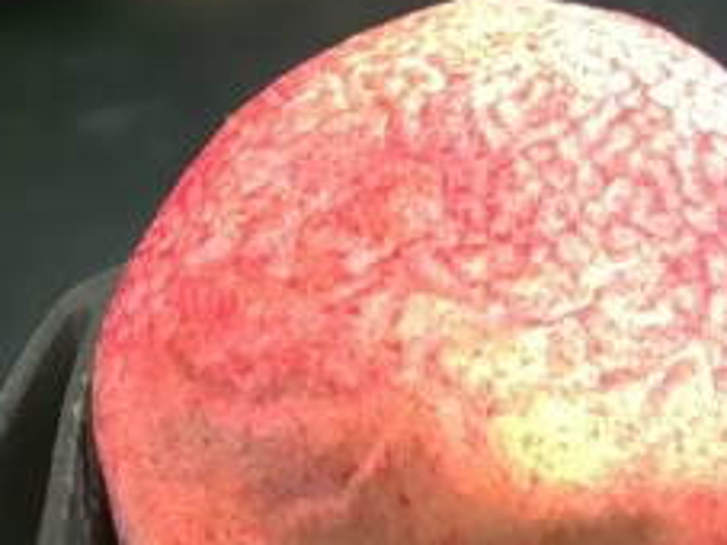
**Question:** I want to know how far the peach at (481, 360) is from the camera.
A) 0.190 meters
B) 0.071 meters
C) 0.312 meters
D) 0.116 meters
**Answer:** B) 0.071 meters

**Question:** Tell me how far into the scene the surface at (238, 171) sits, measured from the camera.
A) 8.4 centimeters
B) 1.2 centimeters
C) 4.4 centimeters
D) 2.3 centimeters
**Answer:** A) 8.4 centimeters

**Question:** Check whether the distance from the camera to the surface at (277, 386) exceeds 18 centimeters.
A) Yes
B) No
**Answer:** B) No

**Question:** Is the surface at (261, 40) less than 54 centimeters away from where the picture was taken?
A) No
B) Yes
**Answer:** B) Yes

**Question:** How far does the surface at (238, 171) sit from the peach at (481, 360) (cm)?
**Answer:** 2.6 centimeters.

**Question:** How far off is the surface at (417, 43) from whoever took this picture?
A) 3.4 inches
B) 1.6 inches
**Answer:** A) 3.4 inches

